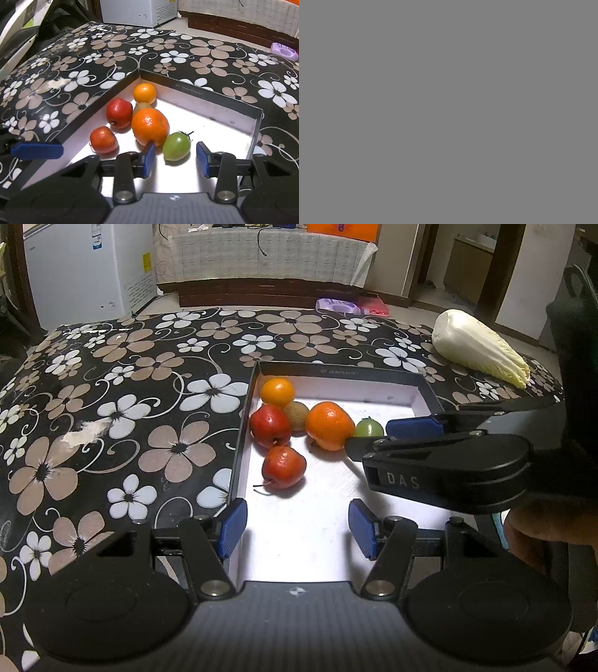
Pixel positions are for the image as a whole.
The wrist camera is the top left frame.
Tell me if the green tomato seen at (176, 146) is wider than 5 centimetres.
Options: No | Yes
No
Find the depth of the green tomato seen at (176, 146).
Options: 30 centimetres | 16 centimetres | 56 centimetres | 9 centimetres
16 centimetres
